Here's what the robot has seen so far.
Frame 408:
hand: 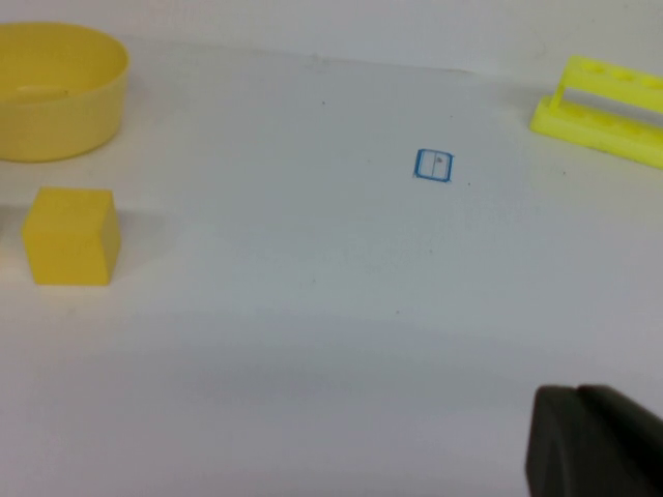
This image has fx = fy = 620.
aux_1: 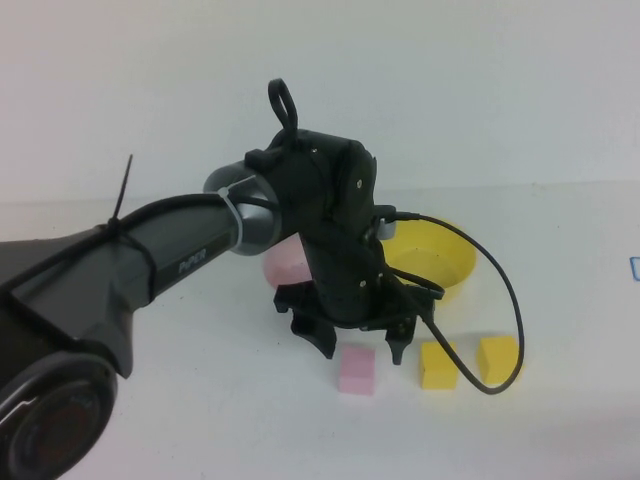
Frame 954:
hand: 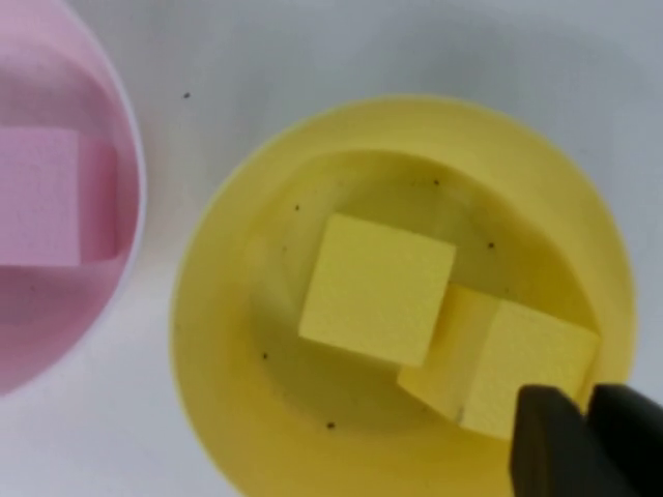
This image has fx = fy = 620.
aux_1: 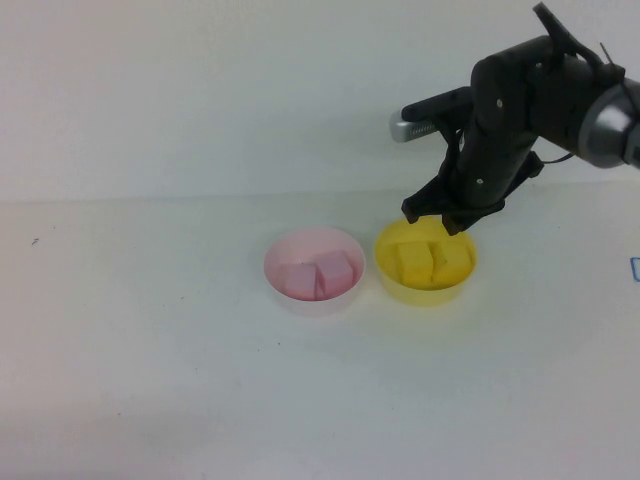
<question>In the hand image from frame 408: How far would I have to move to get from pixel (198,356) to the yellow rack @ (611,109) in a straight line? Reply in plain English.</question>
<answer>Roughly 40.6 centimetres in a straight line.</answer>
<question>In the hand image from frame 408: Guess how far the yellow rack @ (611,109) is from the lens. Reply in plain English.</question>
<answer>Maybe 51.8 centimetres.</answer>
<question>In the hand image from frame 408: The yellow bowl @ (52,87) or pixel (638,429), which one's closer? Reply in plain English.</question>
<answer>Pixel (638,429) is closer to the camera.</answer>
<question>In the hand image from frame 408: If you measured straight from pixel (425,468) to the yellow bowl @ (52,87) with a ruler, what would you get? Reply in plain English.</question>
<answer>Around 38.1 centimetres.</answer>
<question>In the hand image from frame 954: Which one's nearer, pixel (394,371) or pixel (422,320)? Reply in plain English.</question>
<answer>Pixel (422,320) is closer to the camera.</answer>
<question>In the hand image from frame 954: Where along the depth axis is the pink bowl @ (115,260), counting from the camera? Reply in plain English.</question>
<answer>Estimated at 21.2 centimetres.</answer>
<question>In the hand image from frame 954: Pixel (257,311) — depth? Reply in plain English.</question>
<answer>Roughly 21.5 centimetres from the viewpoint.</answer>
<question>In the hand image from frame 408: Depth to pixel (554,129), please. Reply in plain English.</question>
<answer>Approximately 48.8 centimetres.</answer>
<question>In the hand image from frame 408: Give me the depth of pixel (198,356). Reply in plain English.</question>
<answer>It's about 30.2 centimetres away.</answer>
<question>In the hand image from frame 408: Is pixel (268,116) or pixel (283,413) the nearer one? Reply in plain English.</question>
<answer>Pixel (283,413) sits closer.</answer>
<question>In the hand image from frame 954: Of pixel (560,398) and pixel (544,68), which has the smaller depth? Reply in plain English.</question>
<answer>Pixel (560,398) is the nearer one.</answer>
